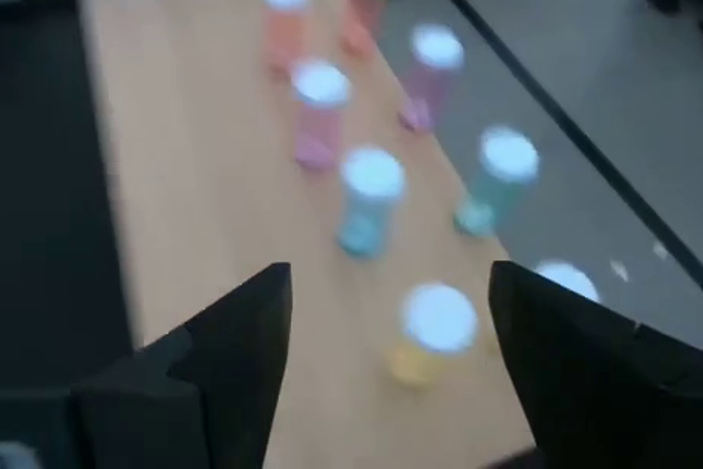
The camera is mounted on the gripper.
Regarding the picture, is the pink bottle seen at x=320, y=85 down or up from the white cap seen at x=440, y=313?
up

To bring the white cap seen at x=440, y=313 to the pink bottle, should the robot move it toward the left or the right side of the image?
left

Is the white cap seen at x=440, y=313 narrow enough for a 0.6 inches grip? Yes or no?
no

